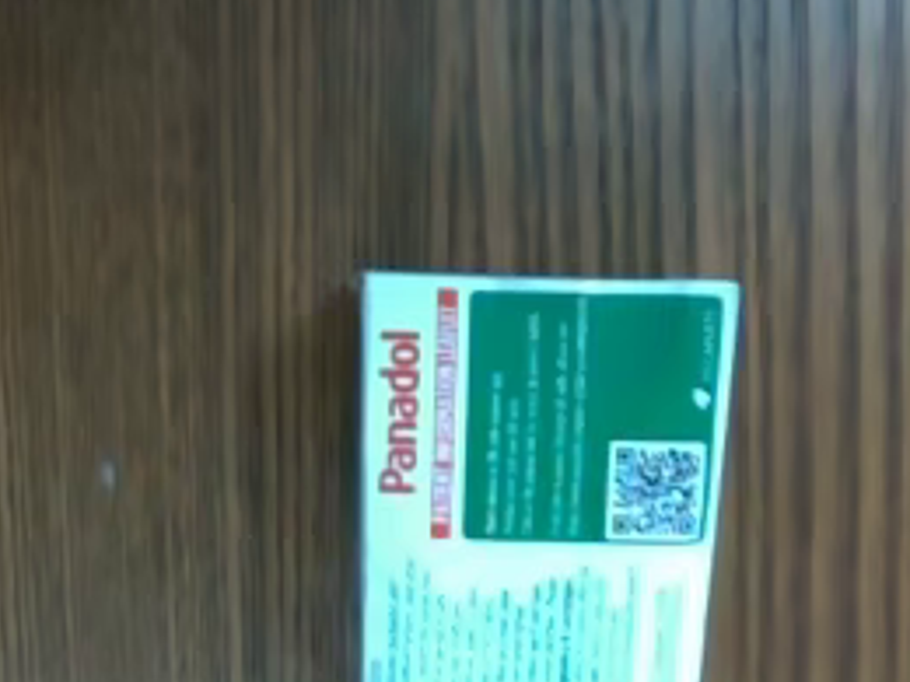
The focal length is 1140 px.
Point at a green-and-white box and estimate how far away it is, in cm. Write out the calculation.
Location: (547, 379)
Edge pixels: (362, 674), (698, 681)
Size in the image = √((698 - 362)² + (681 - 674)²) = 336 px
Real size ≈ 4.7 cm
Depth = focal length × real size / size in the image = 1140 × 4.7 / 336 = 15.9 cm
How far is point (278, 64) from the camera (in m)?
0.169
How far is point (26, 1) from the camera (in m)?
0.165
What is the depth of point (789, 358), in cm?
18.1
